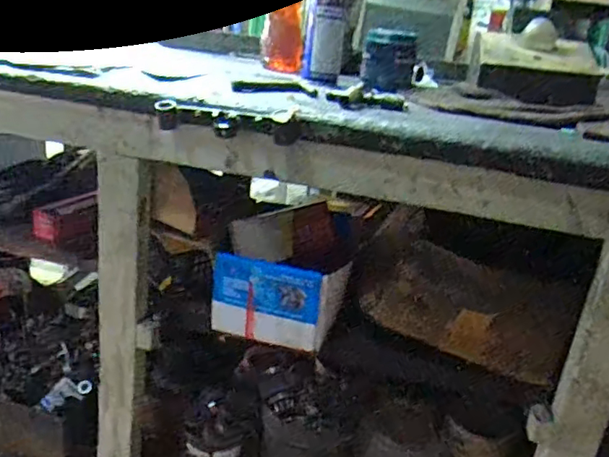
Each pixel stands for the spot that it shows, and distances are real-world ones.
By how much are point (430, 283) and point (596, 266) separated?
23.1cm

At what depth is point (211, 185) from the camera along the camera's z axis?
922 millimetres

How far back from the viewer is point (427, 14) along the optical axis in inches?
50.12

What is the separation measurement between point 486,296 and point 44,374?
0.860 metres

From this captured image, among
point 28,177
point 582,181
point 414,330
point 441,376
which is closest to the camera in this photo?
point 582,181

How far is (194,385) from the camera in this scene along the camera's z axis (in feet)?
3.430

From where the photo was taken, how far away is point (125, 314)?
92.5 cm

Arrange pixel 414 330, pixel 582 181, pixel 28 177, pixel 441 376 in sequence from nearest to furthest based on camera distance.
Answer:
pixel 582 181 < pixel 414 330 < pixel 441 376 < pixel 28 177

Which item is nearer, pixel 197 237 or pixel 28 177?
pixel 197 237

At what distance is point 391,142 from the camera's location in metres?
0.731

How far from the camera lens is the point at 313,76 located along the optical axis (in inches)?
39.09

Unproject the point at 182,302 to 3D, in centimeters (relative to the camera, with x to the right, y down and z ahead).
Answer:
(-21.8, 13.3, 101.8)

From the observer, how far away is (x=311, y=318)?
901 mm

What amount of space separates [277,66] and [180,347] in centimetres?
57.1

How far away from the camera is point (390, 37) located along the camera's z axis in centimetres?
98.1

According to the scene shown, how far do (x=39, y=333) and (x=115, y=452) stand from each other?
355 millimetres

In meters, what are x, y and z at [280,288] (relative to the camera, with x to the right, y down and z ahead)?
(-0.037, 0.094, 0.887)

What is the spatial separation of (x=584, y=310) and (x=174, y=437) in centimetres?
75.2

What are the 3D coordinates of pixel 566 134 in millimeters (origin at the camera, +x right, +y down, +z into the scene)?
(374, -133, 800)

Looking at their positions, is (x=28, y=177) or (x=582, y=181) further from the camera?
(x=28, y=177)

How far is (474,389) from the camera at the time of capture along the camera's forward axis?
965mm

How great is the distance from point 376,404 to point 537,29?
2.330 feet
